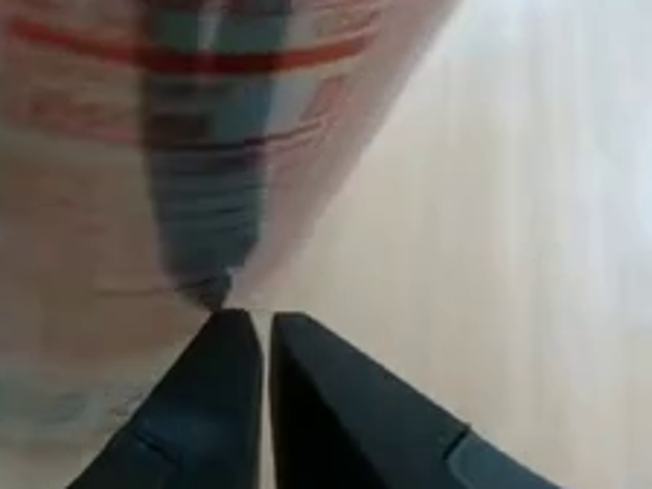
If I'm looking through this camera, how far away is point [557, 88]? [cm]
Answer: 21.6cm
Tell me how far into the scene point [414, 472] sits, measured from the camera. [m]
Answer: 0.071m
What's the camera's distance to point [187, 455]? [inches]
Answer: 2.8in
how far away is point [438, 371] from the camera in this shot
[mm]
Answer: 172mm
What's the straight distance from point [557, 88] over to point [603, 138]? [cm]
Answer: 1.5cm
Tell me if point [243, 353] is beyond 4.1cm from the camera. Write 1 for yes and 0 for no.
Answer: 1
